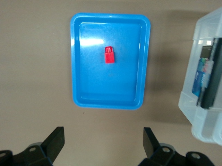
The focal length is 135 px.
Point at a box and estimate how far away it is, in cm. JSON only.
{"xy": [204, 114], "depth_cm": 35.3}
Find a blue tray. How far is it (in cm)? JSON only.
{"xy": [77, 69], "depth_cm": 49.0}
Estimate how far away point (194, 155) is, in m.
0.10
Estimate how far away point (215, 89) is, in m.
0.34
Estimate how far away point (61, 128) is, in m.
0.14
